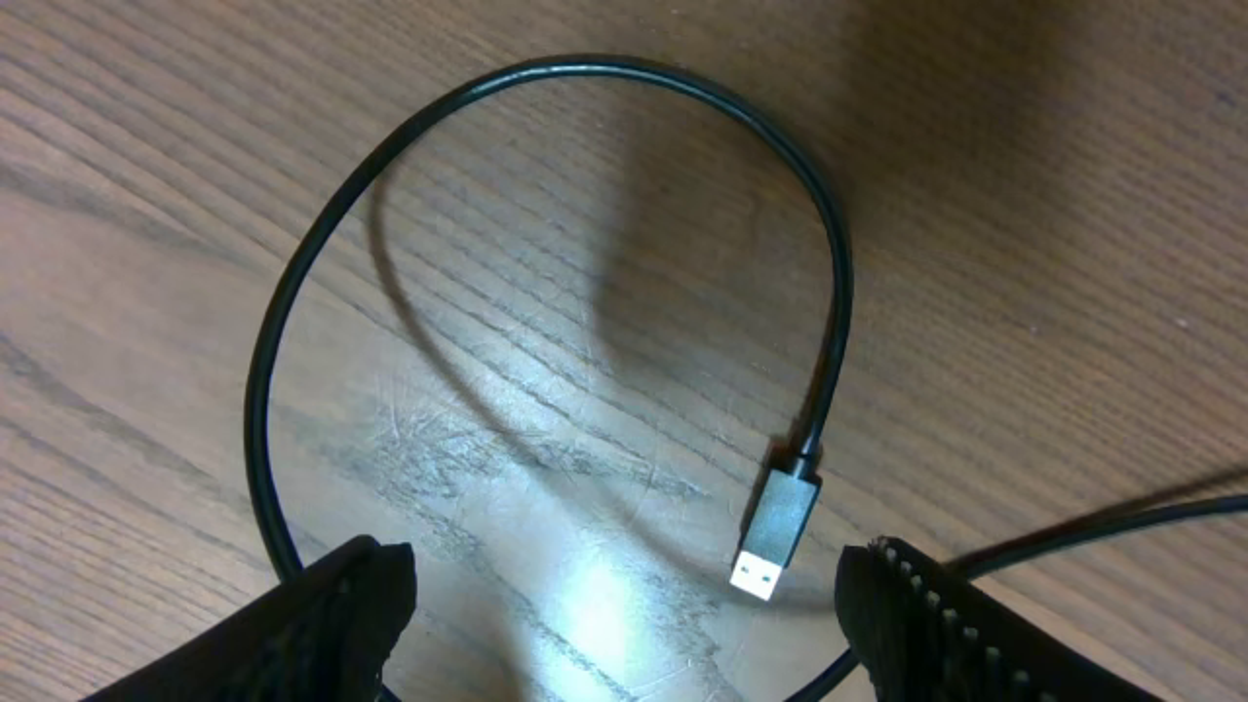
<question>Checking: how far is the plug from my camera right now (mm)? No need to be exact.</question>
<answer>172</answer>
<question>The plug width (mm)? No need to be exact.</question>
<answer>15</answer>
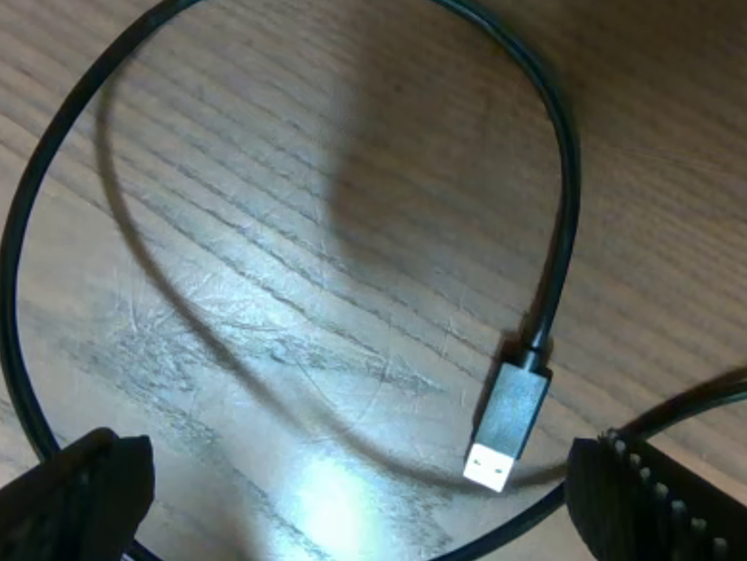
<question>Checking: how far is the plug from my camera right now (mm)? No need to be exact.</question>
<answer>172</answer>
